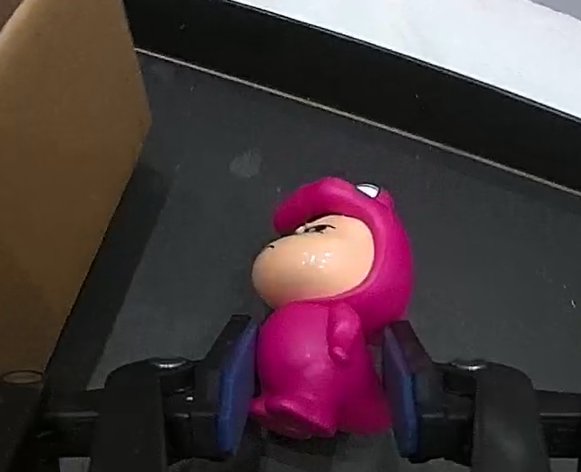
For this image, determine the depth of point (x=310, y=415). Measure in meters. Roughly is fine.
It's 0.13 m away.
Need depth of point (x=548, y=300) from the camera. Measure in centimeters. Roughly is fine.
The camera is 22 cm from point (x=548, y=300).
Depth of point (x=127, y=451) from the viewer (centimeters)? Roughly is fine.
About 7 cm.
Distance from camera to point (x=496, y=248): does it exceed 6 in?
Yep.
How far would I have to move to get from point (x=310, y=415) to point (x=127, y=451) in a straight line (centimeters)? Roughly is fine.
They're about 6 cm apart.
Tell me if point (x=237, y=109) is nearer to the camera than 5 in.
Nope.
